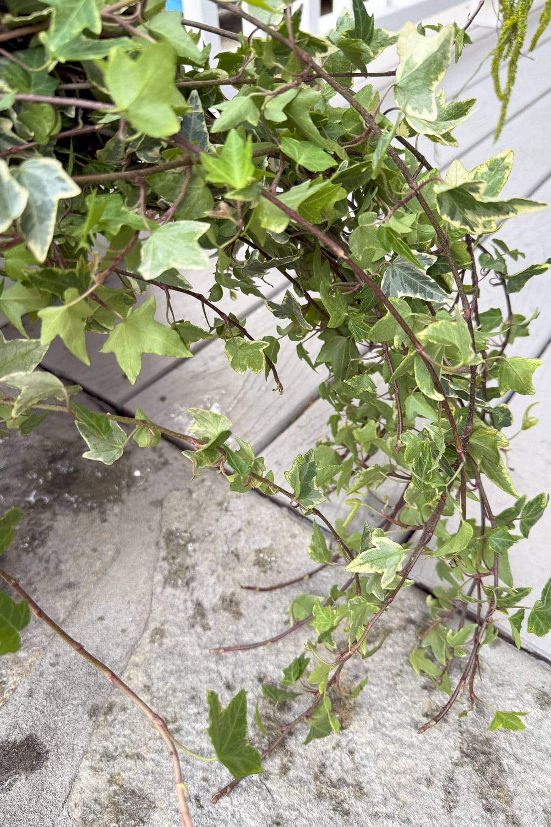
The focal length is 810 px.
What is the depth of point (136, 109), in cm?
36.9
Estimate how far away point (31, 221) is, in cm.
39.0
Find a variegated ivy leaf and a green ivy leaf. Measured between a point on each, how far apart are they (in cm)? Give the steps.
Variegated ivy leaf: pixel (42, 201), depth ≈ 38.5 cm
Green ivy leaf: pixel (146, 88), depth ≈ 36.8 cm
Offset across the image ≈ 7.0 cm
Depth offset = 38.5 − 36.8 = 1.7 cm
Distance = √(offset across the image² + depth offset²) = √(7.0² + 1.7²) = 7.2 cm
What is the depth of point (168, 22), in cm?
40.3
